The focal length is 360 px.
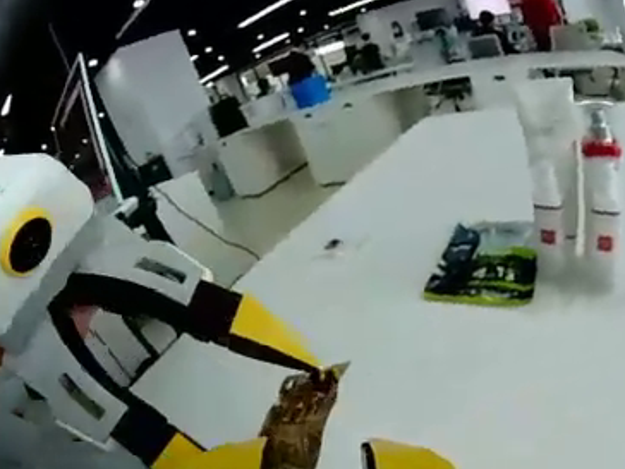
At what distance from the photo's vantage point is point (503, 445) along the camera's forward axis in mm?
183

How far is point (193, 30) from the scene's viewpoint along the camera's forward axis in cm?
459.0

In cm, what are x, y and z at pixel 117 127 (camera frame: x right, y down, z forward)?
(-269.7, -156.9, 441.5)

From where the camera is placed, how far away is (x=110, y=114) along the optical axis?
4.340 meters

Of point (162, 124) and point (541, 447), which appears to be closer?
point (541, 447)

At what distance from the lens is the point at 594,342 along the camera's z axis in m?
0.214

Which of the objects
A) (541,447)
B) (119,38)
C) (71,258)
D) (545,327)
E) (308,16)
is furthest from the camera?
(308,16)

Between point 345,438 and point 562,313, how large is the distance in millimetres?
213

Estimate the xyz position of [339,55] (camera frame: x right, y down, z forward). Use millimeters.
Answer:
(406, -2865, 5283)

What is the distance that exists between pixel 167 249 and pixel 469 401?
22.6 cm

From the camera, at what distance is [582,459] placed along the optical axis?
0.144 metres

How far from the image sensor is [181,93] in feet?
14.174

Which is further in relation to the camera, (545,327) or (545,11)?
(545,11)

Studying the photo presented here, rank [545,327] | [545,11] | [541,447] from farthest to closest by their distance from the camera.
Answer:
[545,11]
[545,327]
[541,447]

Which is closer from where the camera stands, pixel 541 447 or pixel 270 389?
pixel 541 447

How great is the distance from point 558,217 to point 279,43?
19.674ft

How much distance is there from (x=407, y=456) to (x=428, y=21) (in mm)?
5913

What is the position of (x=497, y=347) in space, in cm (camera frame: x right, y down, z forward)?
(15.1, 8.9, 25.8)

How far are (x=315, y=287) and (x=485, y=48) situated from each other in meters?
3.987

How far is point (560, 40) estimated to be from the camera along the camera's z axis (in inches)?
102.24

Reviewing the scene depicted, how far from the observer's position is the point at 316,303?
419 millimetres

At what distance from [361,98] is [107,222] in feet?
8.866

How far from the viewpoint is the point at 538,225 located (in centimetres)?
28.2
